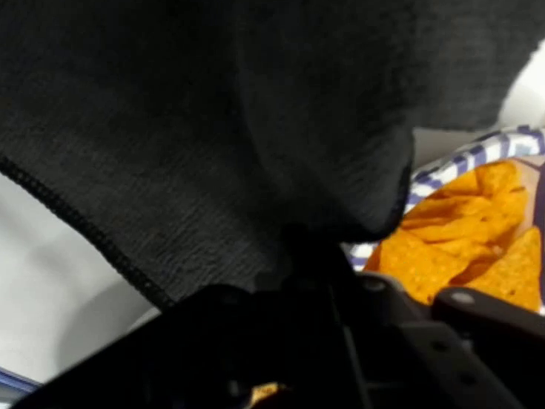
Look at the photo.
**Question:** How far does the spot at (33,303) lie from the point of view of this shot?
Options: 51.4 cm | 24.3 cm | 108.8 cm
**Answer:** 24.3 cm

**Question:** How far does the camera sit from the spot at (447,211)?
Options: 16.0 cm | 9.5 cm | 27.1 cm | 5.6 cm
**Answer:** 27.1 cm

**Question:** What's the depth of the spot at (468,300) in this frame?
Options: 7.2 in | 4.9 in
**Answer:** 4.9 in

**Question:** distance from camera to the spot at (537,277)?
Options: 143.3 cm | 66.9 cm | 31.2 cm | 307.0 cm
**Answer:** 31.2 cm

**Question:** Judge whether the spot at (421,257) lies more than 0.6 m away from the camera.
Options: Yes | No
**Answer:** No

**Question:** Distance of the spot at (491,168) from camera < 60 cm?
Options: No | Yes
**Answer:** Yes

